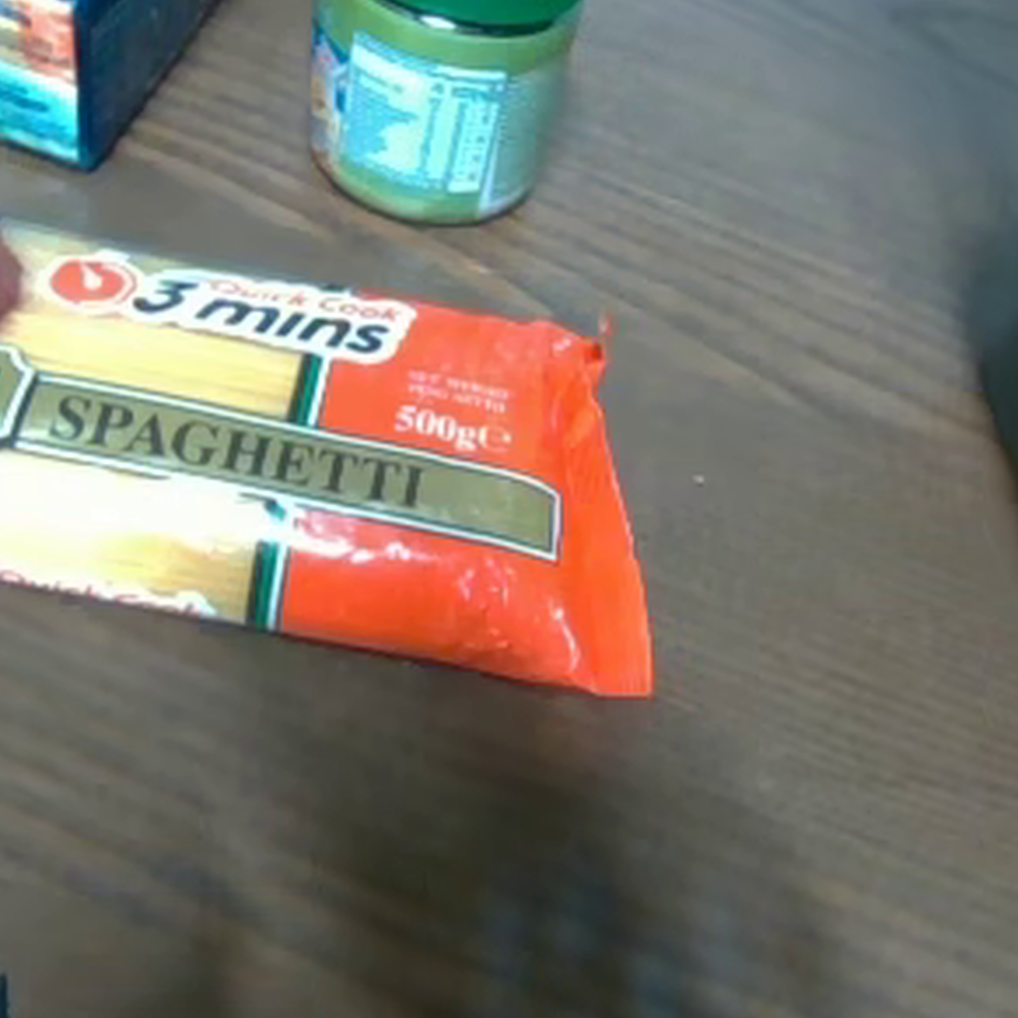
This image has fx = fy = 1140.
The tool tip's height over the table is 10.8 cm.
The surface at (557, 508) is 2.8 cm above the table.
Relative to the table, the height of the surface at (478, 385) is 3.3 cm.
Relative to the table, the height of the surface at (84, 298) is 3.1 cm.
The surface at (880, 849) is 0.0 cm above the table.
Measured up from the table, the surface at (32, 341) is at 3.1 cm.
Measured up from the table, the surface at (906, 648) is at 0.0 cm.
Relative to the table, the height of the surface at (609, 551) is 2.4 cm.
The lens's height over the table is 20.3 cm.
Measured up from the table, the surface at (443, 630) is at 1.7 cm.
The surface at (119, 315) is 3.2 cm above the table.
